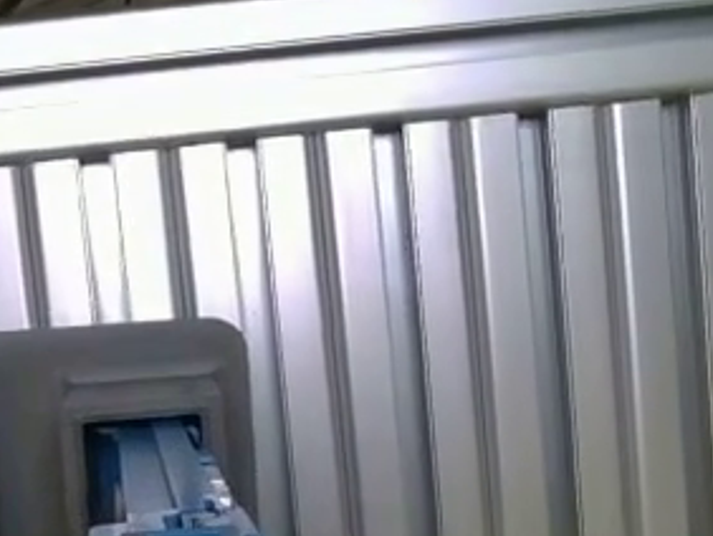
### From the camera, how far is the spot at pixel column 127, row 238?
~26.6 centimetres.

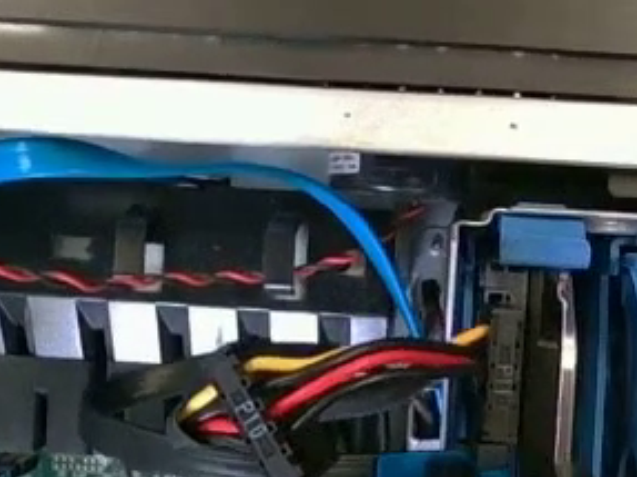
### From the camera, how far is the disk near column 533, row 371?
~16.6 centimetres.

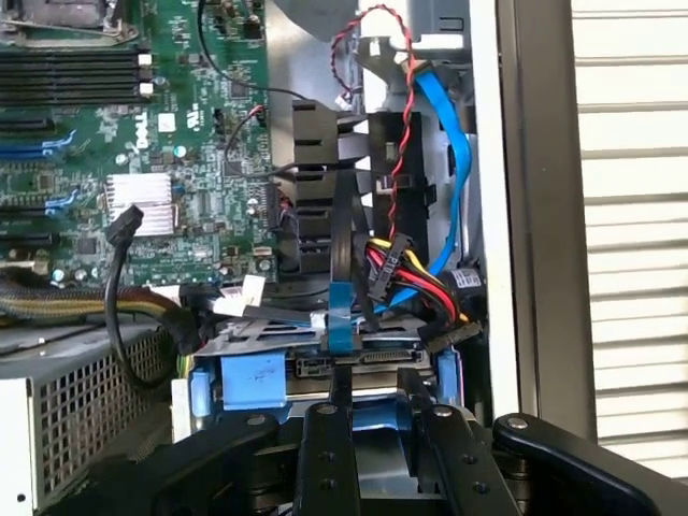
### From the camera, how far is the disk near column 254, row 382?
~17.8 centimetres.

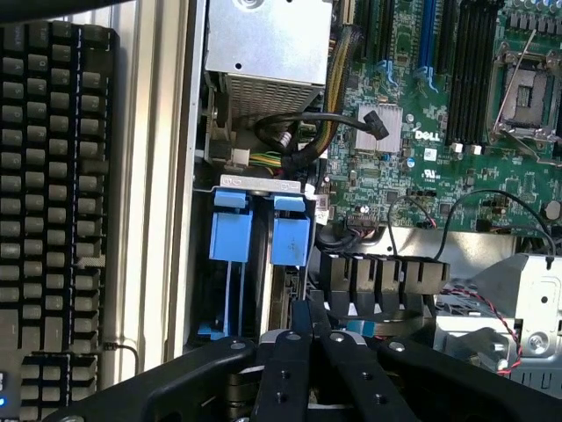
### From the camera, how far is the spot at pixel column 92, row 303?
~30.2 centimetres.

